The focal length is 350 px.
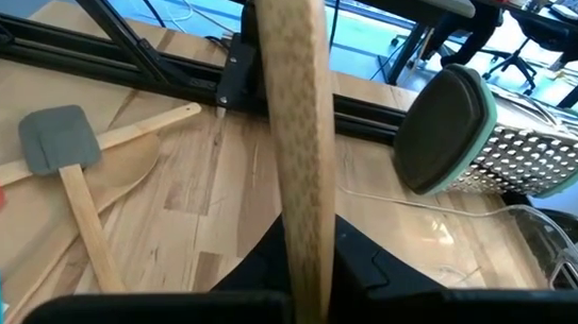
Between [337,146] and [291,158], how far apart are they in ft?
1.387

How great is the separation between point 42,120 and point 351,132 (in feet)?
1.248

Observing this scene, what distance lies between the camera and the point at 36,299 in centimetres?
24.9

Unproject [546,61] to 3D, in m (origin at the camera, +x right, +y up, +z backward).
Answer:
(2.378, 0.936, -3.235)

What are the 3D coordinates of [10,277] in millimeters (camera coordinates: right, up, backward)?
(-213, -89, -252)

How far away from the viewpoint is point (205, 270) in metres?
0.304

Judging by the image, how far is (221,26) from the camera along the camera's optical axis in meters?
2.430

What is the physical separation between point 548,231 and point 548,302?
0.512m

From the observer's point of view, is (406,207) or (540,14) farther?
(540,14)

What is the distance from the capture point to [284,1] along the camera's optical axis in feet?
0.193

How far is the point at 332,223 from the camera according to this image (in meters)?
0.071

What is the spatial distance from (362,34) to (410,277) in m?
3.237

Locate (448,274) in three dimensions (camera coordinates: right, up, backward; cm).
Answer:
(17.3, -12.3, -38.0)

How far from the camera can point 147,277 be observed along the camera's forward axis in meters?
0.284

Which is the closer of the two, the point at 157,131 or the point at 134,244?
the point at 134,244

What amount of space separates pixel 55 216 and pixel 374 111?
0.438 m

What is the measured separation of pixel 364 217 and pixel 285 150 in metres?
0.356

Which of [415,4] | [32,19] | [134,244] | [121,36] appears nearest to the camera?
[134,244]

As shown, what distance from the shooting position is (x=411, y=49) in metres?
2.497

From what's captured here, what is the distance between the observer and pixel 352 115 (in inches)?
20.90

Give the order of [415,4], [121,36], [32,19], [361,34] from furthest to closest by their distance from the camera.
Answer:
[361,34], [415,4], [32,19], [121,36]

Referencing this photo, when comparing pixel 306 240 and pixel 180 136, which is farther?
pixel 180 136

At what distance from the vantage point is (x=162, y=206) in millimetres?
336
